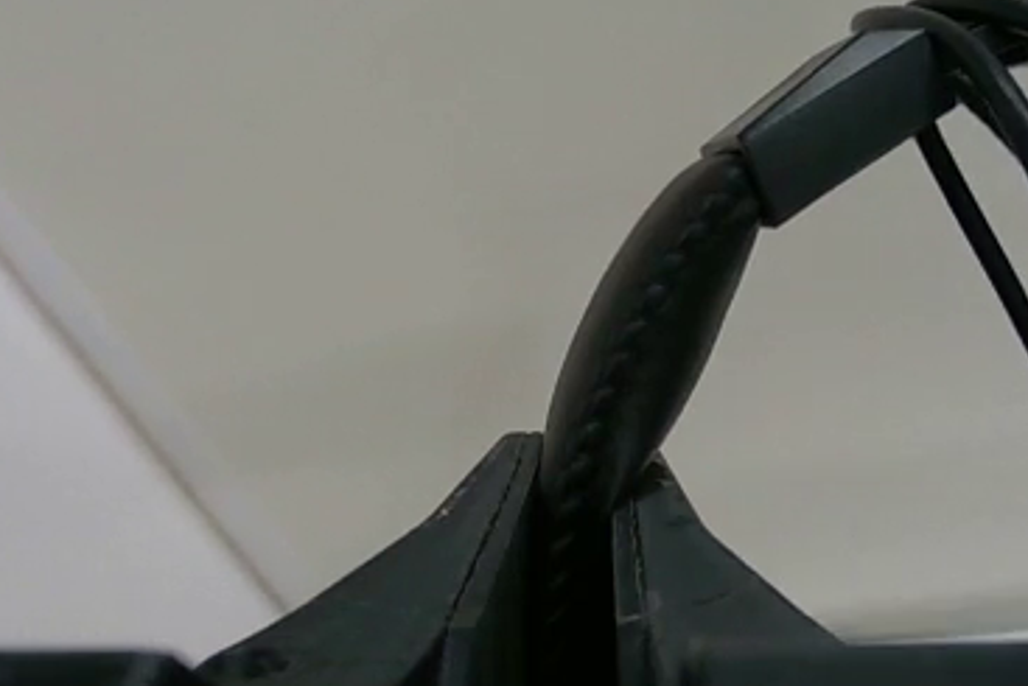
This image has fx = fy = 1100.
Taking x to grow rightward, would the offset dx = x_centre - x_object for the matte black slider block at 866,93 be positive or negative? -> negative
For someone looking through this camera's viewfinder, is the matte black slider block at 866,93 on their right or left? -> right
